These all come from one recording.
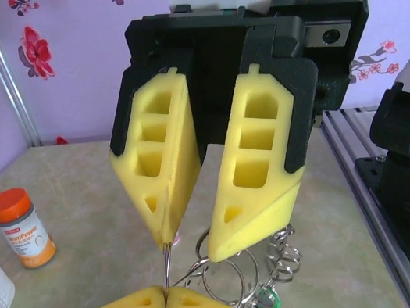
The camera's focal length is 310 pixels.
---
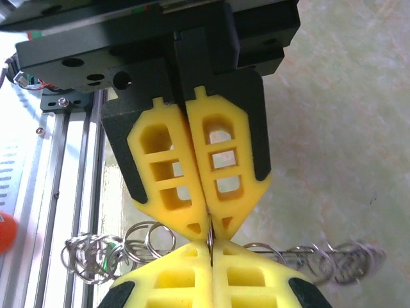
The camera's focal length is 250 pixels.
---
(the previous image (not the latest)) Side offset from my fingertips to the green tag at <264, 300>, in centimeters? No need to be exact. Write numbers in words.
Ten centimetres right.

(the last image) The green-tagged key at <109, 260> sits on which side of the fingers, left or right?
Left.

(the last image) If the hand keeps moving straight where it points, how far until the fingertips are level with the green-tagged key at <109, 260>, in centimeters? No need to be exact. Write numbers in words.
Twelve centimetres.

